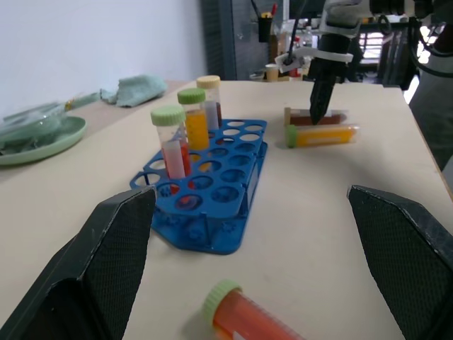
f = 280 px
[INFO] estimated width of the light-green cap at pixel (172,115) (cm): 3.4
